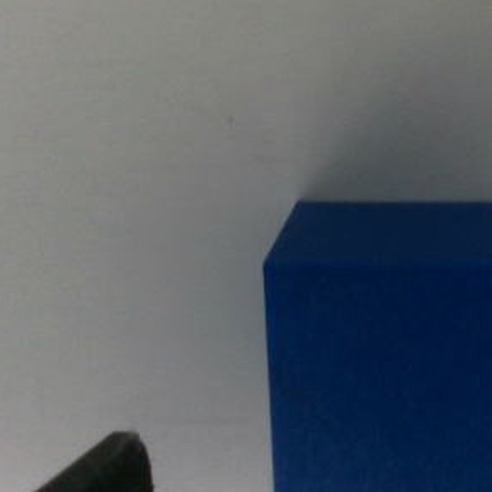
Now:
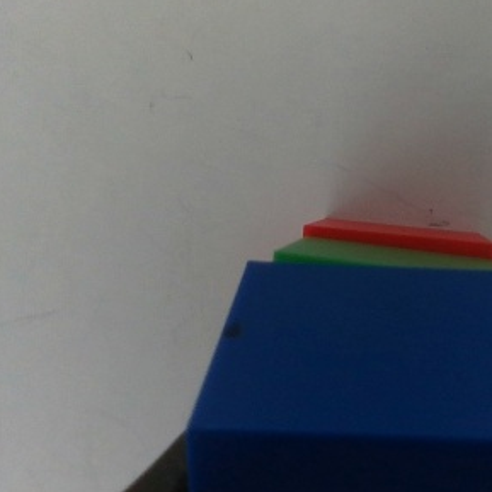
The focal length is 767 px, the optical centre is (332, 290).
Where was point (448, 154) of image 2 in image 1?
out of view
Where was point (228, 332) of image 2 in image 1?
on the gripper
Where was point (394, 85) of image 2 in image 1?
out of view
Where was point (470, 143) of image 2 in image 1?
out of view
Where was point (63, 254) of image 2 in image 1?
out of view
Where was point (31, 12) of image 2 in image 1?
out of view
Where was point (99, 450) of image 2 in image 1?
out of view
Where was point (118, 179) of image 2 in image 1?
out of view
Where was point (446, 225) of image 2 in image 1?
out of view
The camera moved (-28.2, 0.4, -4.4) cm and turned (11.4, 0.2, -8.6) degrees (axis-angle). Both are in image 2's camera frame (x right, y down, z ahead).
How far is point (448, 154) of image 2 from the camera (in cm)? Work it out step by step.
Match in image 1: out of view, so can't triangulate
Depth by eye ≈ 23.9 cm
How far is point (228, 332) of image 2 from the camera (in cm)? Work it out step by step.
Match in image 1: it moves with the camera, so can't triangulate
Depth by eye ≈ 11.9 cm
